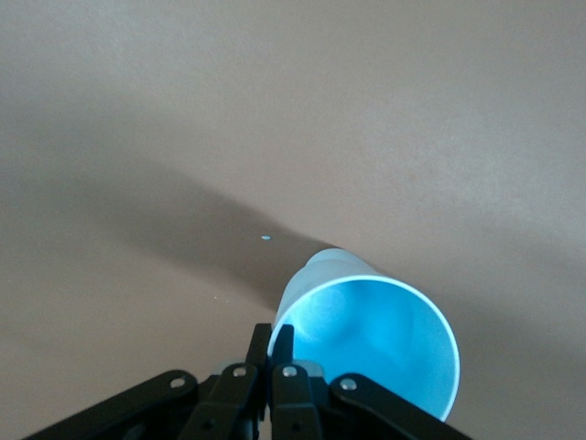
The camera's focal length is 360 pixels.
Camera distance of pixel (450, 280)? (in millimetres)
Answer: 324mm
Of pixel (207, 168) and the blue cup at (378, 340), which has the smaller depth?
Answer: the blue cup at (378, 340)
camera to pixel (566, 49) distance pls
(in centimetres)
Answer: 28.3cm
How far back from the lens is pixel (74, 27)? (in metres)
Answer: 0.273m
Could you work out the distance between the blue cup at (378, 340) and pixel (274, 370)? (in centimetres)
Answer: 11.0cm
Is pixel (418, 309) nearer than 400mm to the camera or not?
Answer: yep
